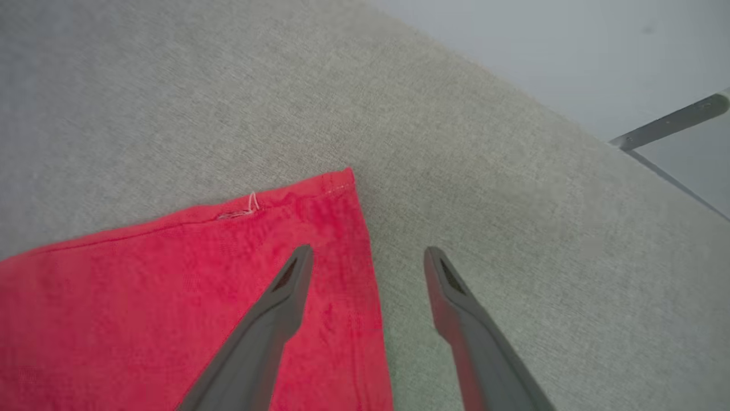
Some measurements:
Between the surface at (x=481, y=324) and the surface at (x=534, y=157), the one lying at greater depth is the surface at (x=534, y=157).
The range from the camera to the surface at (x=238, y=77) is 17.8 centimeters.
The distance from the camera to the surface at (x=317, y=242) comes out to 16.1 centimeters.
The distance between the lens and the surface at (x=169, y=161) is 16.8 centimeters.
The camera sees the surface at (x=595, y=35) at a depth of 28.2 centimeters.
In camera coordinates, the surface at (x=113, y=320) has a depth of 15.5 centimeters.
